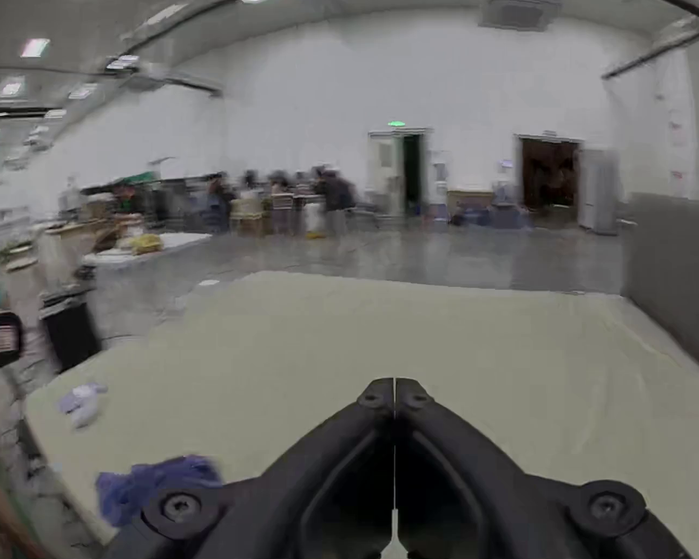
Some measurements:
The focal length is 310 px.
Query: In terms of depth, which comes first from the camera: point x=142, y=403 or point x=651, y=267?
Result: The nearer one is point x=142, y=403.
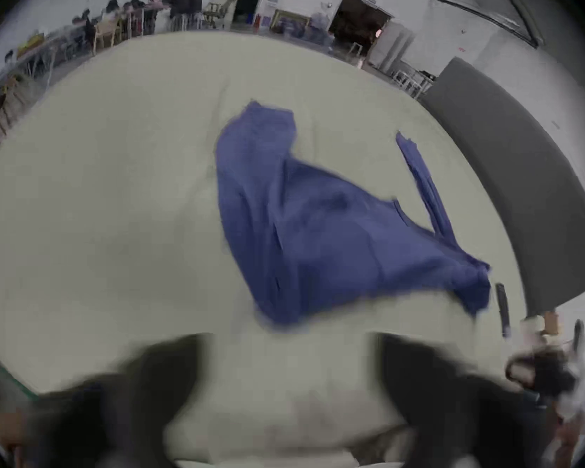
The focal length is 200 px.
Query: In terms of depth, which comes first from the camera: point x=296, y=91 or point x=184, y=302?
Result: The nearer one is point x=184, y=302.
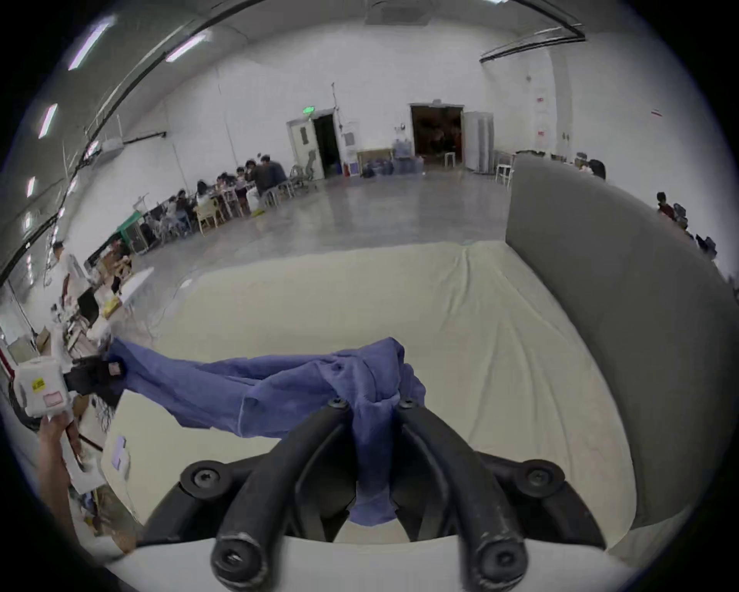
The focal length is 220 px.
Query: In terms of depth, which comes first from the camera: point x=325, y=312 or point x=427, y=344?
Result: The nearer one is point x=427, y=344.
